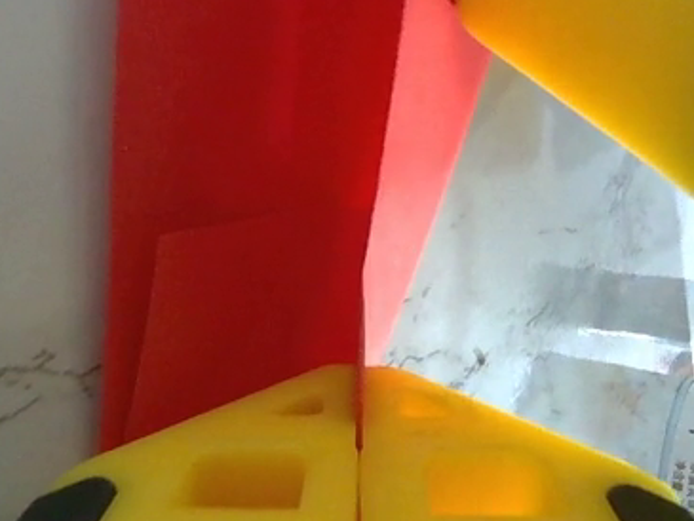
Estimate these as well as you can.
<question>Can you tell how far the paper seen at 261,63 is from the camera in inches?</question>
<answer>Around 3 in.</answer>
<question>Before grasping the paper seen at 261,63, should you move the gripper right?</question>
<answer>nope</answer>
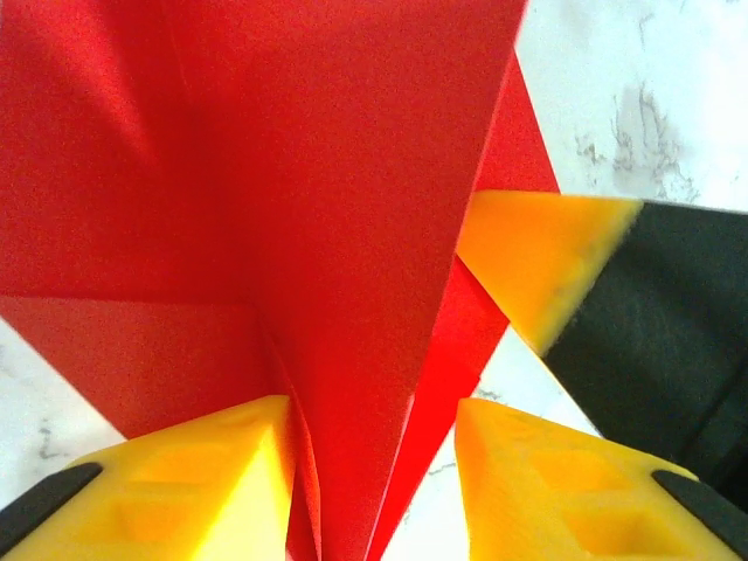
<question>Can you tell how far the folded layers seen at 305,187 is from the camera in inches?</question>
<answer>Around 3 in.</answer>
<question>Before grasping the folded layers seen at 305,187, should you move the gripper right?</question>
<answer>nope</answer>
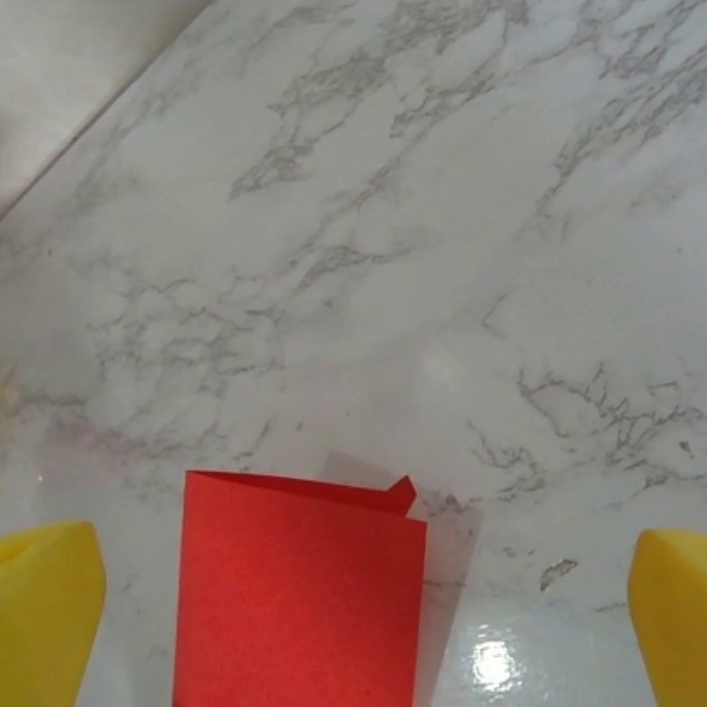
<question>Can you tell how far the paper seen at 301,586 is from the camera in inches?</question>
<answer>Around 9 in.</answer>
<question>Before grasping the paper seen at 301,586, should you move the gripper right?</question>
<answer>nope</answer>
